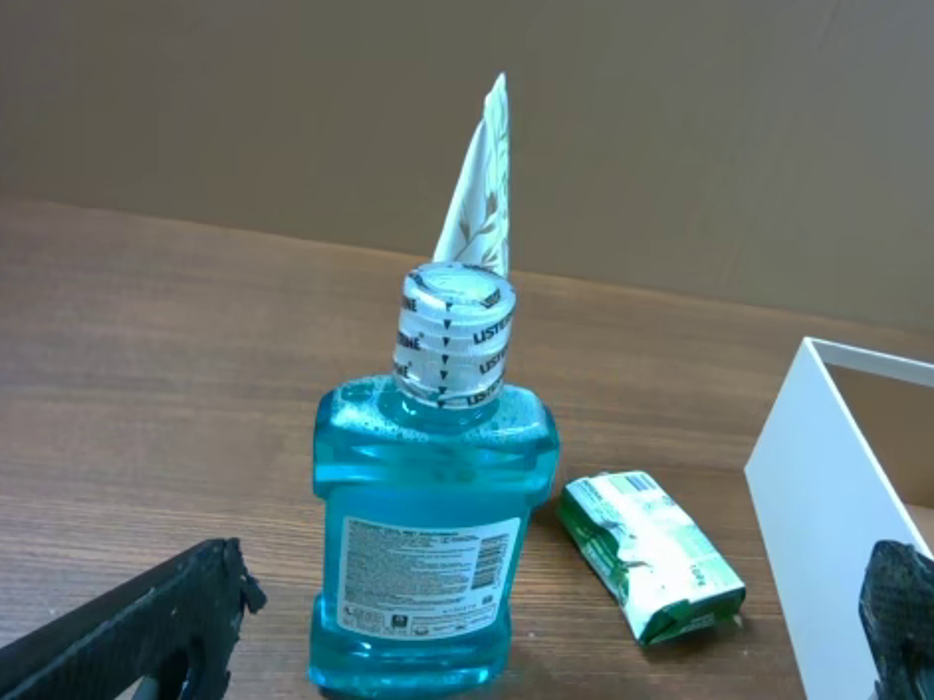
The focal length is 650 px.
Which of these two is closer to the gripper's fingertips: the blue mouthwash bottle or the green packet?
The blue mouthwash bottle.

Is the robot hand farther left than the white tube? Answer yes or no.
No.

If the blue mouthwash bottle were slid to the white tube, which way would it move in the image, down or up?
Up.

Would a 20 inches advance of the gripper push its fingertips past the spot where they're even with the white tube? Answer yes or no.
Yes.

